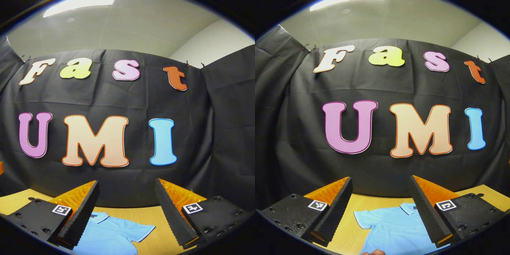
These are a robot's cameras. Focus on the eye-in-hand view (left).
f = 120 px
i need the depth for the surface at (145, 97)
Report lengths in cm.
approx. 68.9 cm

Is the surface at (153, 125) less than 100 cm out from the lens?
yes

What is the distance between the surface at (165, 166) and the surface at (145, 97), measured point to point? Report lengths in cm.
approx. 48.8 cm

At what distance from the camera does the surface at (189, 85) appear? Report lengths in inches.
approx. 32.5 in

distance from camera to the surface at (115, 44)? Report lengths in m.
approx. 1.777 m

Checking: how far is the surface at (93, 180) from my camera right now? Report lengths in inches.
approx. 20.1 in

